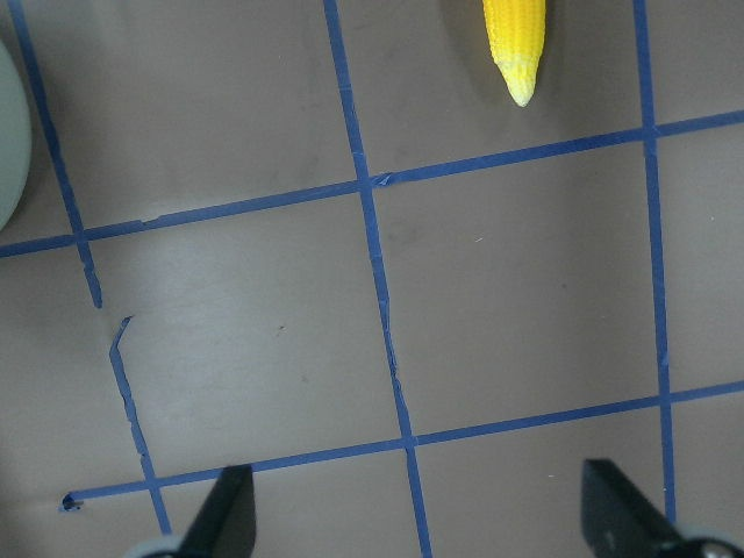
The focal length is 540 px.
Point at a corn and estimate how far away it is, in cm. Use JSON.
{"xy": [514, 41], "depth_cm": 38.3}
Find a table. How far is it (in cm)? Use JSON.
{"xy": [231, 349], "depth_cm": 47.5}
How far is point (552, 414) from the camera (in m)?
0.491
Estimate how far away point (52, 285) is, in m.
0.462
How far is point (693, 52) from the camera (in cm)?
42.1
